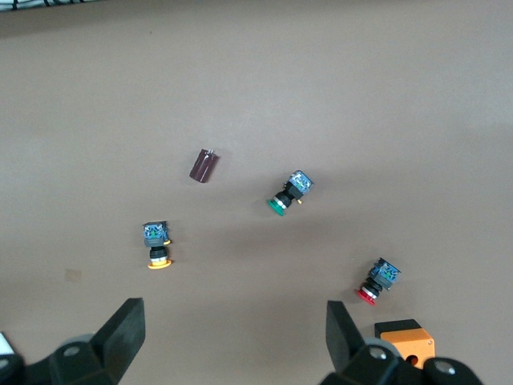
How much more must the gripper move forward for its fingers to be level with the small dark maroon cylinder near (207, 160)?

Roughly 0.358 m ahead of the tips.

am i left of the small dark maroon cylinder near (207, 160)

no

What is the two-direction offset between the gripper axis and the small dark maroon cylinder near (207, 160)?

Move the gripper 0.070 m to the left and 0.074 m up.

